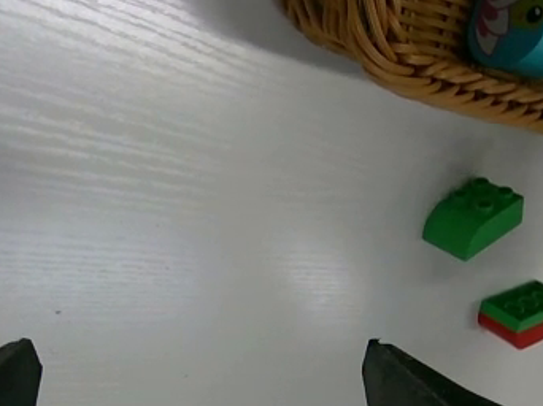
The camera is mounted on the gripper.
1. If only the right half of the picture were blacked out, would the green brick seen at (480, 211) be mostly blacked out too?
Yes.
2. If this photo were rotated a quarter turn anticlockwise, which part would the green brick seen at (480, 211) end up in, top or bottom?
Top.
